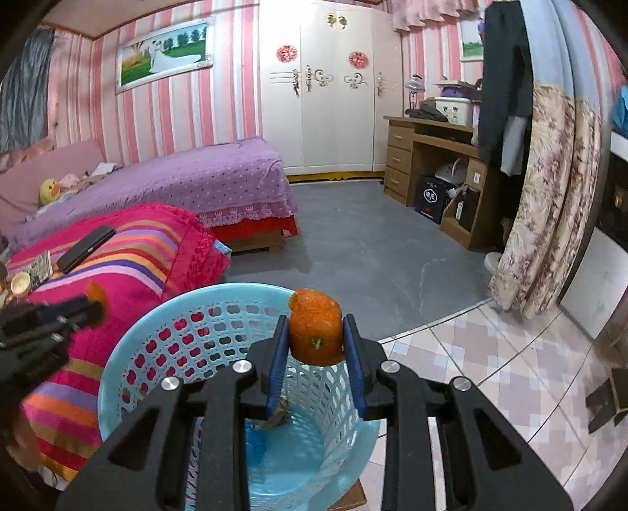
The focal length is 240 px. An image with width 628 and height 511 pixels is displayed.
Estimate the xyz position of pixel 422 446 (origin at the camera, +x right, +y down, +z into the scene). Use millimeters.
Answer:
(26, 46, 41)

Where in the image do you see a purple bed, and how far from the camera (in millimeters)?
[176,184], 924 millimeters

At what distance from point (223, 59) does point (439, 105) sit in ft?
7.932

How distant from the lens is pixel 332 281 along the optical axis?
1086 millimetres

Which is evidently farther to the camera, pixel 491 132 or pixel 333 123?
pixel 333 123

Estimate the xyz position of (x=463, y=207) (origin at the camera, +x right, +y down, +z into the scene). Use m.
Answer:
(0.947, -0.320, 1.312)

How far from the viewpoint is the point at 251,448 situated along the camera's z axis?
255mm

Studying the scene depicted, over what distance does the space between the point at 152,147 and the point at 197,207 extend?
7.544 ft

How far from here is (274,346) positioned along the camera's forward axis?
0.089 m

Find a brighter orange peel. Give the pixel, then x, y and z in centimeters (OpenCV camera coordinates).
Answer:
[314, 332], at (0.0, 3.3, 10.4)

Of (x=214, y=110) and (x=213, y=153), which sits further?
(x=214, y=110)

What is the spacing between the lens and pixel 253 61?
2.108 meters

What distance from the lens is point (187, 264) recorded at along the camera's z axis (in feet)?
1.419

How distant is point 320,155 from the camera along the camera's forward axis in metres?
2.376

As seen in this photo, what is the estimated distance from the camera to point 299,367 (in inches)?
11.38

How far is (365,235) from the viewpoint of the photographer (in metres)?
1.460

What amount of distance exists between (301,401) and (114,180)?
1922mm

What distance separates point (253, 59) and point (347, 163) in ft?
5.783

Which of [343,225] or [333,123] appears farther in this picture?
[333,123]
